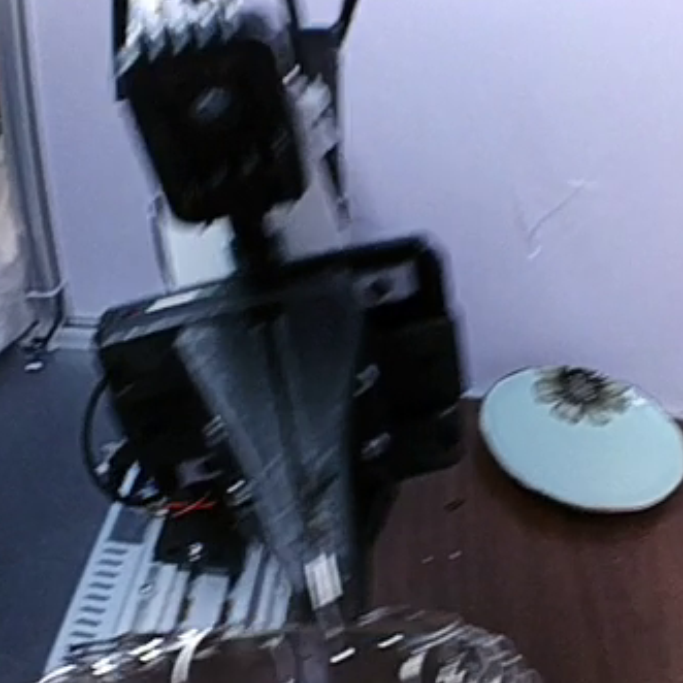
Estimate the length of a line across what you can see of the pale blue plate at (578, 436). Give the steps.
Actual size ≈ 19.5 cm
Opposite edges: (486, 400), (682, 478)
Size in the image = sqrt((682 - 486)^2 + (478 - 400)^2) = 211 px
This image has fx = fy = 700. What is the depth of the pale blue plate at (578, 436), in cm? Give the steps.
Depth = focal length * actual size / size in the image = 700 * 19.5 / 211 = 64.7 cm
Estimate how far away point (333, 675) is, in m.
0.136
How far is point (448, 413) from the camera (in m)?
0.205
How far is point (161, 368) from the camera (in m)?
0.177
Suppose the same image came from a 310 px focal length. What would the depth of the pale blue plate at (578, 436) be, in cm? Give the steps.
Depth = focal length * actual size / size in the image = 310 * 19.5 / 211 = 28.6 cm
